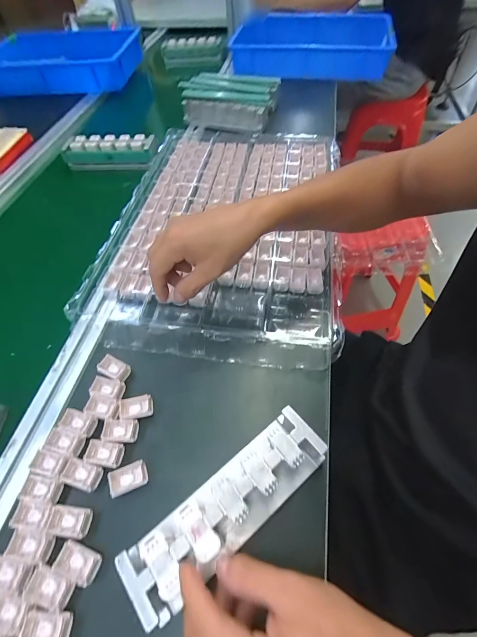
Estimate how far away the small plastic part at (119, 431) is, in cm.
33.0
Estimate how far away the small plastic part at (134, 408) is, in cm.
34.3
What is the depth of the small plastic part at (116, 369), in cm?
37.3
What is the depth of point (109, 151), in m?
0.634
